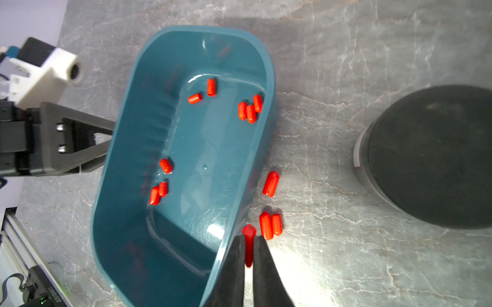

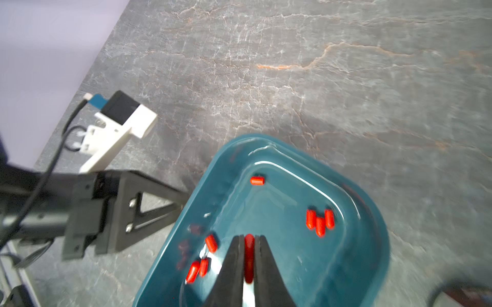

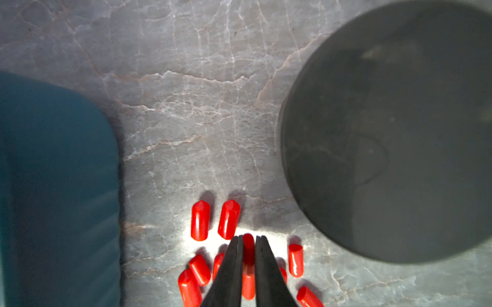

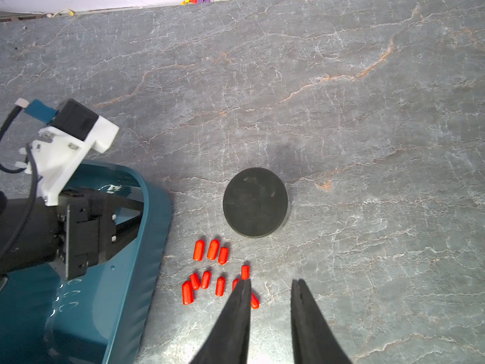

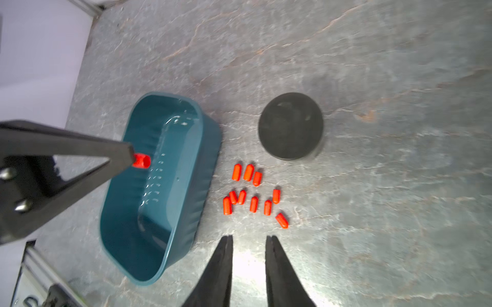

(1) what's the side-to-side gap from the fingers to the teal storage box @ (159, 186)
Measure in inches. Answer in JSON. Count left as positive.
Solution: {"left_in": 6.5}
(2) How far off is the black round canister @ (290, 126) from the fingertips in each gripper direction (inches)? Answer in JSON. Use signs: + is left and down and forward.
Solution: {"left_in": -1.7, "down_in": -1.1, "forward_in": 4.2}
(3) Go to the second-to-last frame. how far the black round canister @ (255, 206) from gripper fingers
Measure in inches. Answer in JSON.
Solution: {"answer_in": 4.6}
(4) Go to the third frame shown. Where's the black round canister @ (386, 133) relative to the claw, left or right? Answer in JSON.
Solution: {"answer": "right"}
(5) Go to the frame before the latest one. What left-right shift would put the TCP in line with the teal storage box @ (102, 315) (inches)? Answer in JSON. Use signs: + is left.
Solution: {"left_in": 8.5}
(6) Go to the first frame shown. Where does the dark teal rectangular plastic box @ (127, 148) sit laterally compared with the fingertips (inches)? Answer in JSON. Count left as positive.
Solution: {"left_in": 5.5}
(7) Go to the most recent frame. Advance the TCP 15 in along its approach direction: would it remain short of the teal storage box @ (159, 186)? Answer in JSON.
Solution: {"answer": false}
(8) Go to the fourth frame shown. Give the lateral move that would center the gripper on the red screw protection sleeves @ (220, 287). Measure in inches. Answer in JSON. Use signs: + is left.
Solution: {"left_in": 2.4}
